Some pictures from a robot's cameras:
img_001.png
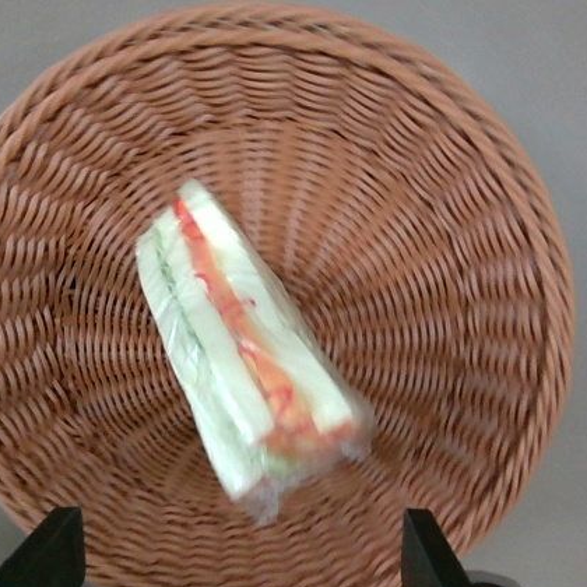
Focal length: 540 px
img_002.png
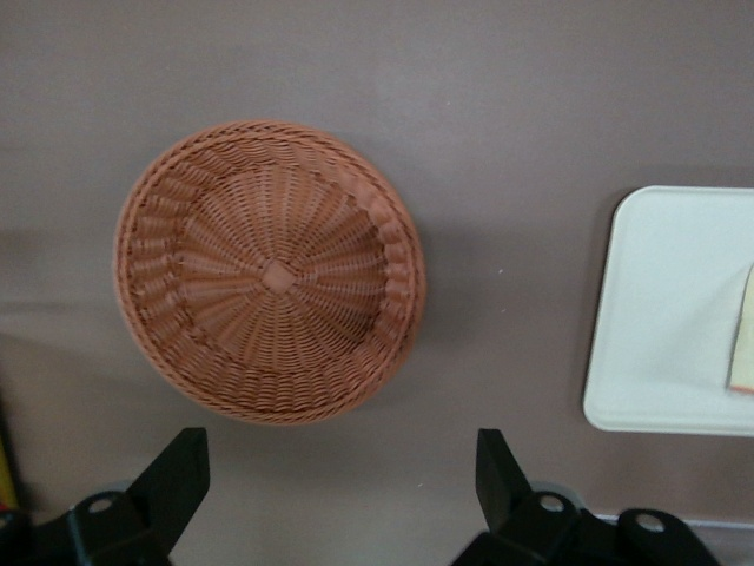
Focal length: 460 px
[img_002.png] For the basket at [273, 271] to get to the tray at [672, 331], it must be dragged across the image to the right.
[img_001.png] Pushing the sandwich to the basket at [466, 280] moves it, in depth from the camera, farther
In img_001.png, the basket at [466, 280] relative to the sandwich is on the right.
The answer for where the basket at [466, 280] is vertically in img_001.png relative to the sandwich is up.
